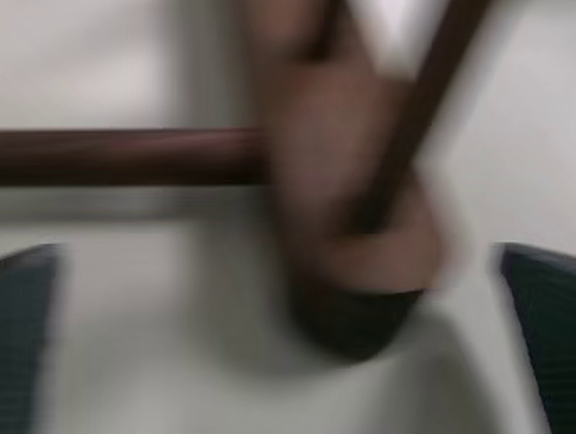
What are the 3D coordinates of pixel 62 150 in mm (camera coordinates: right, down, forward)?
(-36, -11, 102)

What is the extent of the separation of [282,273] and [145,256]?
23 millimetres

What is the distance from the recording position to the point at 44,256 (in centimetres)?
9.0

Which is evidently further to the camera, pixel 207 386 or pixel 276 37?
pixel 276 37

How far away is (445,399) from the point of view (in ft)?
0.34

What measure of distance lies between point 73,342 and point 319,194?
0.04 m

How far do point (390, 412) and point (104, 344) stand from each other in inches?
1.71

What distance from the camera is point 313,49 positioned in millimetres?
117

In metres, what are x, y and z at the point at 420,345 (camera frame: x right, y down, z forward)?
(0.021, 0.020, 0.108)

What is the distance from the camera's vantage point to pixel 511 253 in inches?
3.88

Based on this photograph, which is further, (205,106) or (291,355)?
(205,106)

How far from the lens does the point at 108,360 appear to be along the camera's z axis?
95mm

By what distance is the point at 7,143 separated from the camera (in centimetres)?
10.1

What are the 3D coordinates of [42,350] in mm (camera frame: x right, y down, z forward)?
(-34, 18, 88)

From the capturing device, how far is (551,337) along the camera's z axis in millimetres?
88

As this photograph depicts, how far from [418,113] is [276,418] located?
0.05m

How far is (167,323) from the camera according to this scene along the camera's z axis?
3.98 inches

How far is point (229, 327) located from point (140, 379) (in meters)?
0.02

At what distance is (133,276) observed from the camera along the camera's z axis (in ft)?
0.34
